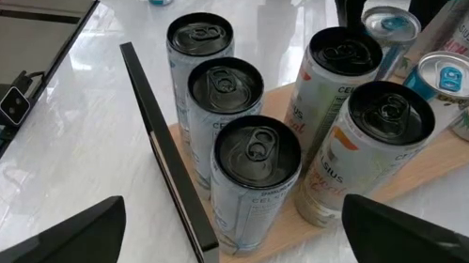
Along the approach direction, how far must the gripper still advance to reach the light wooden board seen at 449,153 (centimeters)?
24.9cm
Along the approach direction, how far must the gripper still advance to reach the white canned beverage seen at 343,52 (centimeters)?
15.3cm
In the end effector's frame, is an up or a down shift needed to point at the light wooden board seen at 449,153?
down
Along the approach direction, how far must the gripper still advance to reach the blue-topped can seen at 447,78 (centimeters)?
15.9cm
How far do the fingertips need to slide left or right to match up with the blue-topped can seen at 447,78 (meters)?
right 0.185m
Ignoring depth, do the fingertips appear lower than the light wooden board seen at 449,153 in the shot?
yes
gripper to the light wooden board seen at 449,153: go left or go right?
right
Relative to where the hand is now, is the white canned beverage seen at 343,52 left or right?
right
